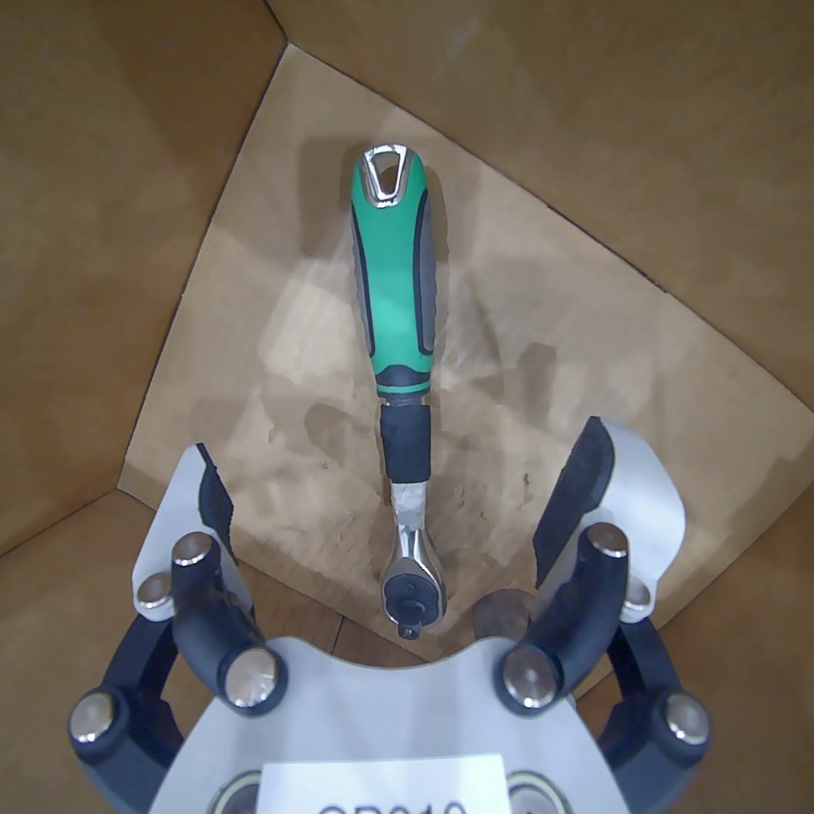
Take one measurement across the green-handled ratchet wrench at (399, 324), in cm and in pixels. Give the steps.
Actual size ≈ 20.6 cm
Edges: (385, 144), (424, 627)
Apparent size = √((424 − 385)² + (627 − 144)²) = 485 px
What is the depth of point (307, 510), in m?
0.194
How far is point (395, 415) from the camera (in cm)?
15.6
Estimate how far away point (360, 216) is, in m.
0.133
